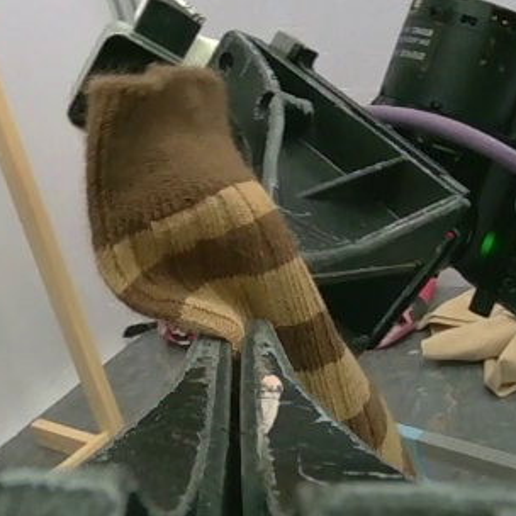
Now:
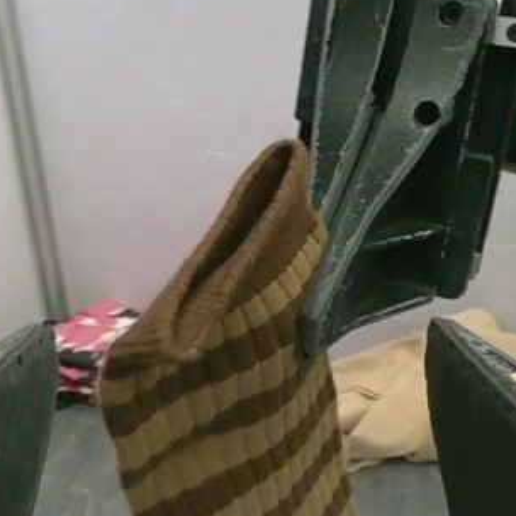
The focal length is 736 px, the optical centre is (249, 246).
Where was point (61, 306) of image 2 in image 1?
hidden
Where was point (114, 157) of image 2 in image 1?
hidden
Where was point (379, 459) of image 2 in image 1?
out of view
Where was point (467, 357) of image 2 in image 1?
on the gripper
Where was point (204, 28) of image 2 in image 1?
out of view
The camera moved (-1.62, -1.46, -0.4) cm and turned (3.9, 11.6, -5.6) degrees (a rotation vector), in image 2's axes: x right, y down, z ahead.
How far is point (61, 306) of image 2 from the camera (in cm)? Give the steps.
In image 1: hidden, so can't triangulate
Depth by eye ≈ 105.4 cm
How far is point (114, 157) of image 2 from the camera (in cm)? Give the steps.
In image 1: hidden, so can't triangulate
Depth by eye ≈ 95.5 cm
